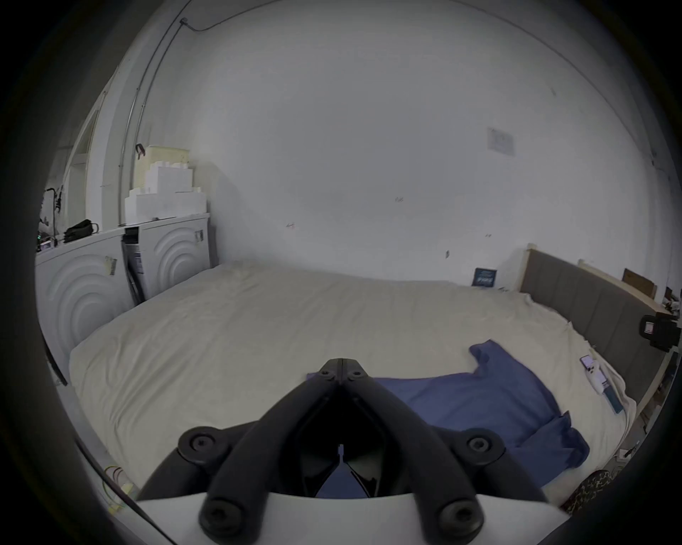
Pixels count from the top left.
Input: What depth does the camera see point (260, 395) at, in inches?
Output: 14.1in
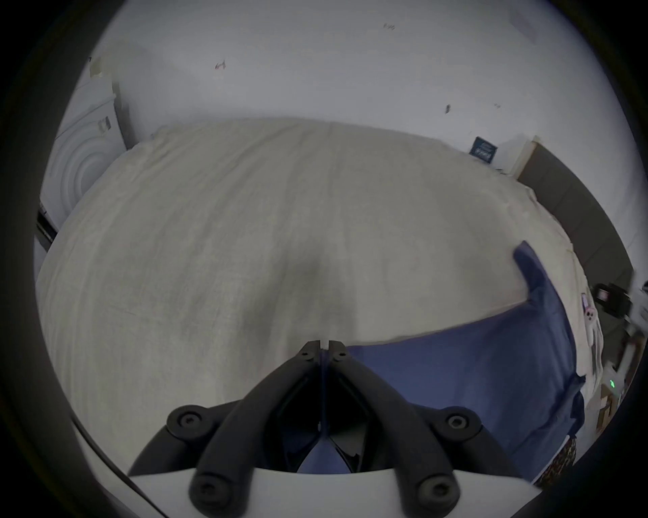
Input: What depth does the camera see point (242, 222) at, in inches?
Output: 9.3in
